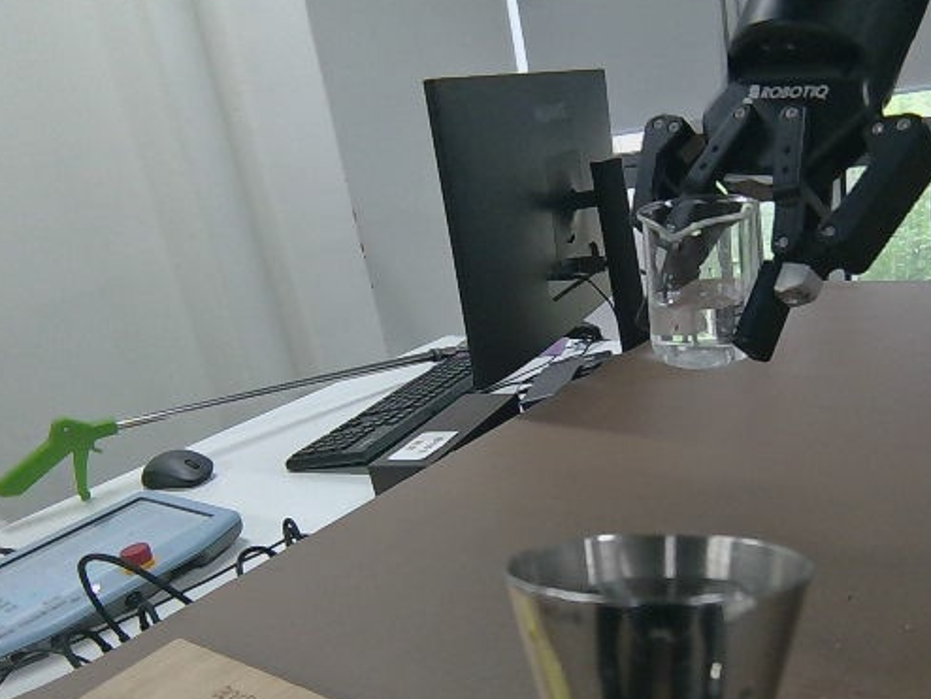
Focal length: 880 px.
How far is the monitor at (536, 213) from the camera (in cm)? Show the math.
True size: about 31.3 cm
Opposite edges: (513, 75), (558, 338)
Apparent size = sqrt((558 - 513)^2 + (338 - 75)^2) = 267 px
Distance from the camera = focal length * true size / apparent size = 880 * 31.3 / 267 = 103.2 cm
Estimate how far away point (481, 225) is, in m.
0.923
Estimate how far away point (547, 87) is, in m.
1.087
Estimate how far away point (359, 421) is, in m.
1.281
